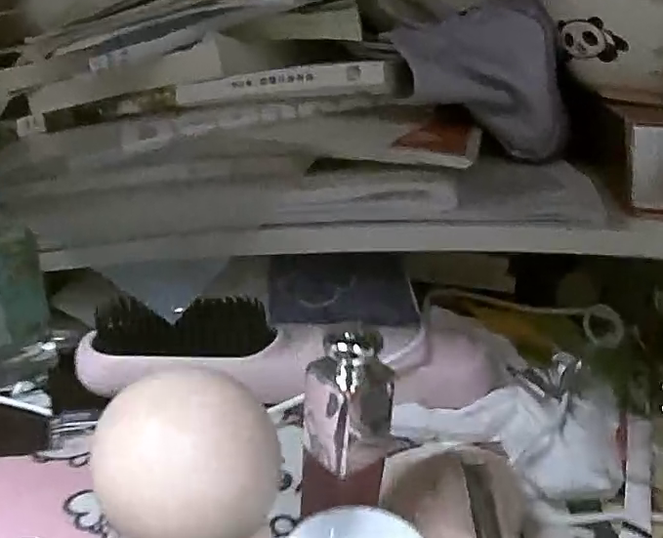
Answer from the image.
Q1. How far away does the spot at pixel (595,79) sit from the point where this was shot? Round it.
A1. About 30 cm

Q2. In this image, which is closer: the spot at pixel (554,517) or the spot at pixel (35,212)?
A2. The spot at pixel (554,517)

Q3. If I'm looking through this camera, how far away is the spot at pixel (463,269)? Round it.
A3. About 35 cm

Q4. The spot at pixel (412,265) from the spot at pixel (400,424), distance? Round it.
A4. About 11 cm

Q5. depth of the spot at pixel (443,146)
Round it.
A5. About 29 cm

